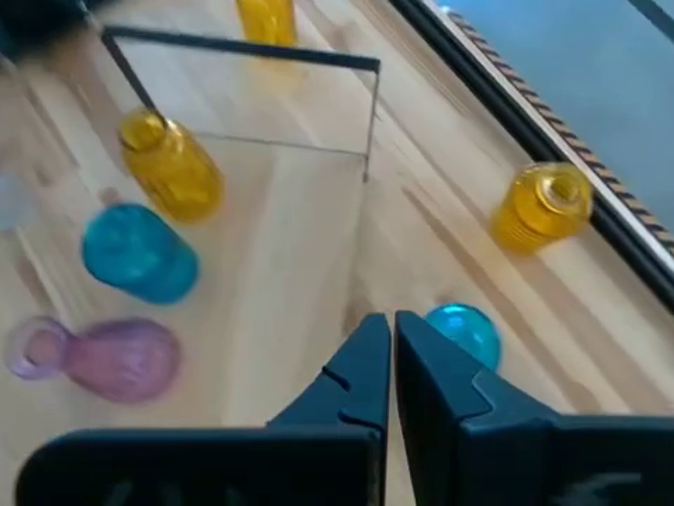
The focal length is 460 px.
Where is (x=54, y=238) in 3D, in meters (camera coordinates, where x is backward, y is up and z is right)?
(-0.473, 0.015, -0.290)

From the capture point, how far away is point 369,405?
0.063 metres

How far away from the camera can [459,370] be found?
7.3 cm

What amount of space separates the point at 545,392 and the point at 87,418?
0.427 meters

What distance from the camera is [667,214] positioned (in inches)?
53.89

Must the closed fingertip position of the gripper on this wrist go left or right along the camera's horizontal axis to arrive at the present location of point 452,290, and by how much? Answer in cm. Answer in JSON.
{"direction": "right", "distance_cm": 10.3}

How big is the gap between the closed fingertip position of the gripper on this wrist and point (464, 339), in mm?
262

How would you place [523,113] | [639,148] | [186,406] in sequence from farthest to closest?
[639,148]
[523,113]
[186,406]

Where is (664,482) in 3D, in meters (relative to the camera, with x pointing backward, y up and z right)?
(-0.036, -0.018, 0.026)

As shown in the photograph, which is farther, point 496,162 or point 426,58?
point 426,58

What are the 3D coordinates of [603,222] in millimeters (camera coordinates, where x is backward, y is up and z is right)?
(-466, 31, 276)

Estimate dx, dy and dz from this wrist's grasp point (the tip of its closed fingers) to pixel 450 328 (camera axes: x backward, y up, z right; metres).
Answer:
(-0.249, -0.040, 0.076)

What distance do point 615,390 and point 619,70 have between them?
149.4 cm

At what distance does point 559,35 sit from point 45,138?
1639 millimetres

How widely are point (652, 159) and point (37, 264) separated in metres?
1.647

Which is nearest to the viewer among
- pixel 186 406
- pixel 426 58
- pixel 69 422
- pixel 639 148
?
pixel 186 406

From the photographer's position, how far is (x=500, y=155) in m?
0.497

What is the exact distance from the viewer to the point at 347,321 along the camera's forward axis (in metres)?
0.447

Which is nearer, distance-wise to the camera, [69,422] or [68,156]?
[69,422]

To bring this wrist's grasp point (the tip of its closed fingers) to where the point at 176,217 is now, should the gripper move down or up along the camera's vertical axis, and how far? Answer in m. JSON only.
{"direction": "up", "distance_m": 0.052}

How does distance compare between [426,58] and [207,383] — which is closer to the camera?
[207,383]

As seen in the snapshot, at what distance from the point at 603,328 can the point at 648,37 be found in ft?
5.292

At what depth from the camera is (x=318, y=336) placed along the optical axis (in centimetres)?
39.9

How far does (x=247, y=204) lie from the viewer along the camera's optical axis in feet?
1.424

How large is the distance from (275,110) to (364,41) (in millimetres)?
138

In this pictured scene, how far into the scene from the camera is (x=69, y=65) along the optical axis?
533 millimetres

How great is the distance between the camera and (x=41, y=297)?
1.495 ft
